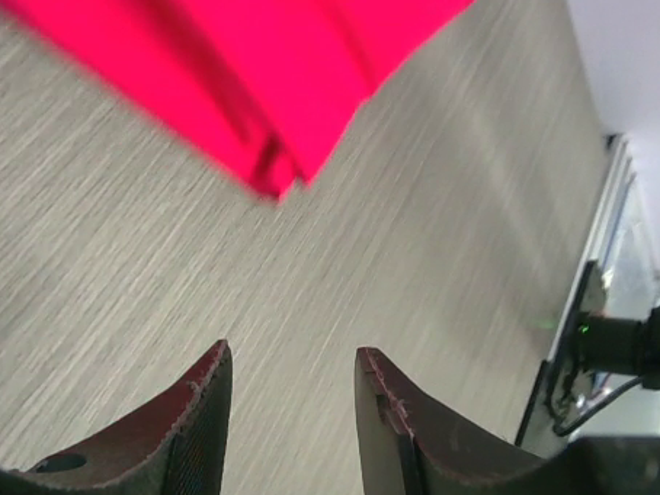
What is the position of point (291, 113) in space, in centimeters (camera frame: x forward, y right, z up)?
(27.8, -1.9, 6.4)

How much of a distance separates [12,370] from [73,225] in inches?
2.31

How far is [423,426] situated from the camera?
0.293ft

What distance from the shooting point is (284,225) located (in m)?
0.306

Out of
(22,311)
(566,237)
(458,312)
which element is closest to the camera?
(22,311)

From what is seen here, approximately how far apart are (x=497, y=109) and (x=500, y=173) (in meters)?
0.054

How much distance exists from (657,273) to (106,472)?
100.5cm

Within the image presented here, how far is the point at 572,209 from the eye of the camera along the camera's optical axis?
645 mm

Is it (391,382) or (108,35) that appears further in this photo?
(108,35)

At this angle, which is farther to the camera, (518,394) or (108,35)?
(518,394)

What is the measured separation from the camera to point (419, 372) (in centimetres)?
40.7

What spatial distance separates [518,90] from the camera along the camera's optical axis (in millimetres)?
535

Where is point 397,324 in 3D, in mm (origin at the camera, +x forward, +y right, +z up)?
(387, 46, -52)

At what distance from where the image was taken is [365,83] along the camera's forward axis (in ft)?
1.024

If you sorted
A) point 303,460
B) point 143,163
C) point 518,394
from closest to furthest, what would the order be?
point 143,163 → point 303,460 → point 518,394

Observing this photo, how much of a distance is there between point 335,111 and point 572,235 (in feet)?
1.446

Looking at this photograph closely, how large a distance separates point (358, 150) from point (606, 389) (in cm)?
50.0

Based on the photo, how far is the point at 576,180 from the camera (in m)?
0.656

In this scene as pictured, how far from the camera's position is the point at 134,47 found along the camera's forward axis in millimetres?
228

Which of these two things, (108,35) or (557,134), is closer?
(108,35)

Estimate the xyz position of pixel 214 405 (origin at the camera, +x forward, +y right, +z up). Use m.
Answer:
(0.111, -0.023, -0.032)

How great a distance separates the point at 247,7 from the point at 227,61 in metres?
0.026

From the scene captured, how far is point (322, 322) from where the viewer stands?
32.9cm
